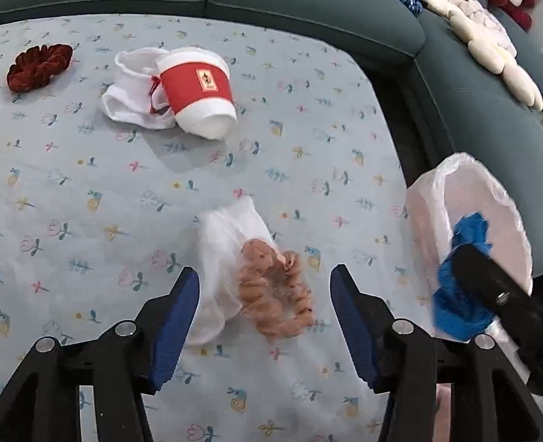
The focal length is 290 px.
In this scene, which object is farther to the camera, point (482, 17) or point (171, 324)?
point (482, 17)

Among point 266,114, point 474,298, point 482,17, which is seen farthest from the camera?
point 482,17

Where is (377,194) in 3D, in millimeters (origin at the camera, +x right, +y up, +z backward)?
(114, 27, -301)

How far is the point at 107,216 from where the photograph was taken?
0.701 ft

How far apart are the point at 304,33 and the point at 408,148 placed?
1.985 feet

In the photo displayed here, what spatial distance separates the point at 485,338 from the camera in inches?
2.65

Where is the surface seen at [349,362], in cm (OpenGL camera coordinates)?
(6.6, -12.2, -22.3)

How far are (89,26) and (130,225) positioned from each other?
32.0cm

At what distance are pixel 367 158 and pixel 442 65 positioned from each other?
0.68 meters

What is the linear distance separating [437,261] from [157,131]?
1.008 feet

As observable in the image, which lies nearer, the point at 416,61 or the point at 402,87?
the point at 416,61

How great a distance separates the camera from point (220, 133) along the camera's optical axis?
0.26 m

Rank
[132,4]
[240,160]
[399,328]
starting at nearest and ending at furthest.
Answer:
[399,328] < [240,160] < [132,4]

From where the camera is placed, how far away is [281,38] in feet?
1.22

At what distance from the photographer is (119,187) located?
0.23 m

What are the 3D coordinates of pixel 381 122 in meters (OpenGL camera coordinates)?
(0.148, 0.127, -0.353)

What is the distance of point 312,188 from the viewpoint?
279 millimetres

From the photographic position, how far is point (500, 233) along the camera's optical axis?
1.240ft

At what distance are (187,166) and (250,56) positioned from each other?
0.621 feet

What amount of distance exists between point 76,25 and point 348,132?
0.42 meters

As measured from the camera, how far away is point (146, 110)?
0.25 metres

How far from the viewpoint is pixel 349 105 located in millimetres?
347

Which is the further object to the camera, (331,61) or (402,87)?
(402,87)
